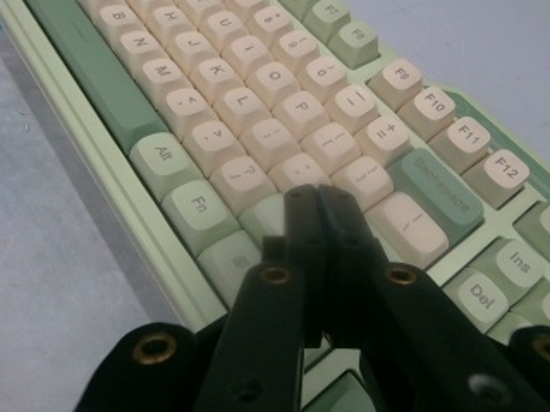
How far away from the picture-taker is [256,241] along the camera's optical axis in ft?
0.396

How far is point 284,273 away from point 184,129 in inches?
3.30

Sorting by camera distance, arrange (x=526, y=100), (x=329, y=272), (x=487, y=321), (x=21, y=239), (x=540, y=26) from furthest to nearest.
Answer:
(x=540, y=26)
(x=526, y=100)
(x=21, y=239)
(x=487, y=321)
(x=329, y=272)

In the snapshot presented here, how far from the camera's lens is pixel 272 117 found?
0.484ft

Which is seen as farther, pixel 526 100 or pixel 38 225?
pixel 526 100

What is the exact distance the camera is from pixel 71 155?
0.156m

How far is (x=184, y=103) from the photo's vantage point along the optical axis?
141 mm

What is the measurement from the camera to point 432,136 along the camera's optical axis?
0.150 m

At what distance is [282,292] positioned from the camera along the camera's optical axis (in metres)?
0.068

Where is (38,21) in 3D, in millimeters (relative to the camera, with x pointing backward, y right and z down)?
(-163, -102, -80)

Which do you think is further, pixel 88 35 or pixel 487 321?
pixel 88 35

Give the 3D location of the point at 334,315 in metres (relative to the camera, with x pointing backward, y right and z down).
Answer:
(-0.080, 0.013, 0.023)

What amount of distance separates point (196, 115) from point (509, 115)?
186mm

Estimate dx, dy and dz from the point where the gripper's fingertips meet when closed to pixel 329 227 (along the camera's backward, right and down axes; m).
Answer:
(0.027, 0.001, -0.002)

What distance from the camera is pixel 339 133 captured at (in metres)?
0.143

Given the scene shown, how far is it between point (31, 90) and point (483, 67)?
10.07 inches

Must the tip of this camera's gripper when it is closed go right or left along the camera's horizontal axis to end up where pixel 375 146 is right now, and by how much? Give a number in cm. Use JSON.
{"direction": "right", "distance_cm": 2.6}

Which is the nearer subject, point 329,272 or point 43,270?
point 329,272

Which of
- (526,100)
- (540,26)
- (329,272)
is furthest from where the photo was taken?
(540,26)

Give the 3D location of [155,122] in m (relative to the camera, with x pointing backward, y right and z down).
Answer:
(-0.137, -0.043, -0.030)

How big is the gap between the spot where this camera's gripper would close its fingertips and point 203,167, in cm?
4.6

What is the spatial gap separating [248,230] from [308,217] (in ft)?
0.126

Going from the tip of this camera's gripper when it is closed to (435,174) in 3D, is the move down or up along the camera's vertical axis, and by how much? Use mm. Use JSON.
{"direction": "up", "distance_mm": 18}

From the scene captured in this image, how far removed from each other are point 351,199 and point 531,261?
0.075m

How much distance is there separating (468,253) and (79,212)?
14.4 centimetres

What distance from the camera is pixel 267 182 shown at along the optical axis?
129mm

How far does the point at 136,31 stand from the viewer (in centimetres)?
15.7
